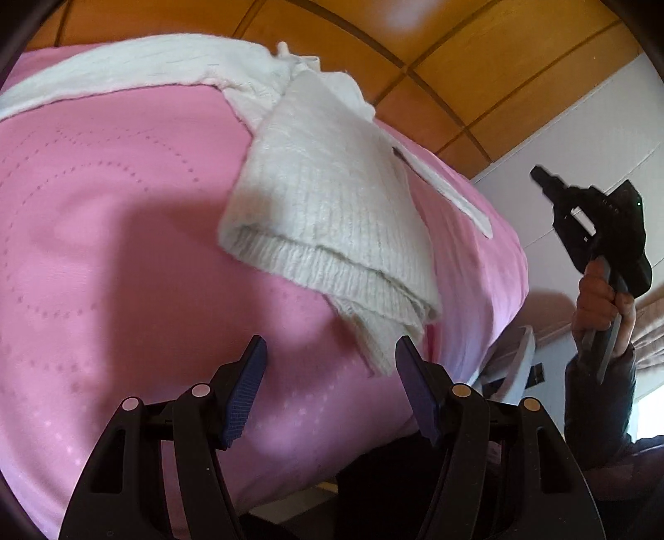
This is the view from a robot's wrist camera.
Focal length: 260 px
<question>If I'm looking through this camera, how far away is the point at column 465, row 116 in cm? A rough figure will do.</question>
<answer>60cm</answer>
<question>Estimate depth: the point at column 437, row 72. In cm, please. A rough figure will do.</question>
<answer>44cm</answer>
<question>The point at column 203, row 166 — depth in cm? A rough figure will do.</question>
<answer>14cm</answer>
<question>Between the point at column 223, row 436 and the point at column 238, row 219, which is at greater depth?</question>
<answer>the point at column 238, row 219</answer>
<question>So how far away from us is the point at column 433, row 157 in this picture in cm? A rough figure will do.</question>
<answer>68cm</answer>
<question>What's the depth of the point at column 281, row 381 in this frame in cm? A rough figure will do.</question>
<answer>11cm</answer>
